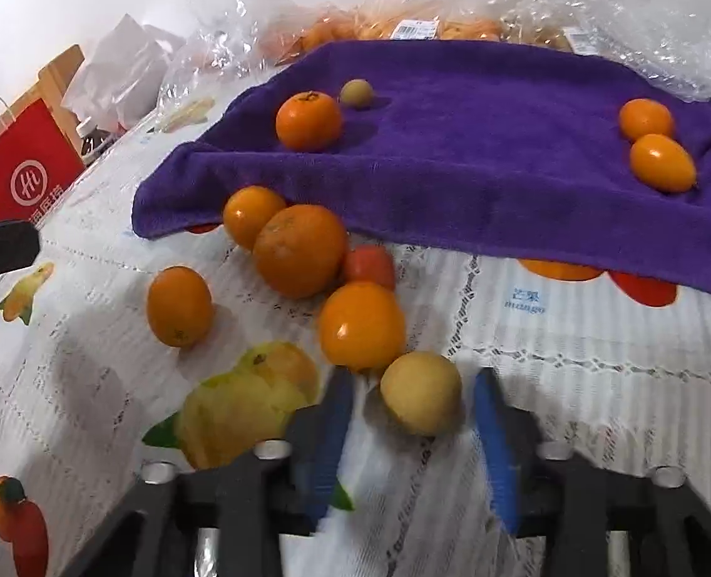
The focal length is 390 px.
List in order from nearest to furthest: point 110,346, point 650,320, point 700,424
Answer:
point 700,424 < point 650,320 < point 110,346

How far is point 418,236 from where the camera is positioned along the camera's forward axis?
171 mm

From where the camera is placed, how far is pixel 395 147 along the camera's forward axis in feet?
0.73

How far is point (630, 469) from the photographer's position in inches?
3.66

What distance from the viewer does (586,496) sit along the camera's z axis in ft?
0.18

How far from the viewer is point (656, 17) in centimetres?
18.9

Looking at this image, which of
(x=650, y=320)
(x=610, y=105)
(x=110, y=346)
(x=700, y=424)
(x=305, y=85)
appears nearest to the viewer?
(x=700, y=424)

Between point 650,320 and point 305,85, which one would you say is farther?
point 305,85

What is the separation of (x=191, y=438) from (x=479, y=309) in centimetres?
12.6

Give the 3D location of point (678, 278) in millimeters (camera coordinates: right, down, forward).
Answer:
(144, -4, 128)

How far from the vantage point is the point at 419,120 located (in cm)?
24.2

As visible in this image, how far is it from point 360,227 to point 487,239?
60 millimetres

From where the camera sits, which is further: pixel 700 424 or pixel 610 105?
pixel 610 105

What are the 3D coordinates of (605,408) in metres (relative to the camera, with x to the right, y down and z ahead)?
(0.086, 0.044, 0.109)

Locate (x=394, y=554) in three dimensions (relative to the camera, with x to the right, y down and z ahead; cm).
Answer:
(0.9, 8.1, 9.6)

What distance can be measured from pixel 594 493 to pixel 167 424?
14.7 cm

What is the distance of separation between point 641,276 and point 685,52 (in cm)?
22.9

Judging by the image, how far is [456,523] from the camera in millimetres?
99

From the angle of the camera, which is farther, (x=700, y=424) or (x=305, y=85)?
(x=305, y=85)

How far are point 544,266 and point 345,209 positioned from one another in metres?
0.10

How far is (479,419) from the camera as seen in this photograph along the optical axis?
0.330 ft

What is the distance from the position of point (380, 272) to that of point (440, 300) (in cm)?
2.9

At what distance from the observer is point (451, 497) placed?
0.10 metres
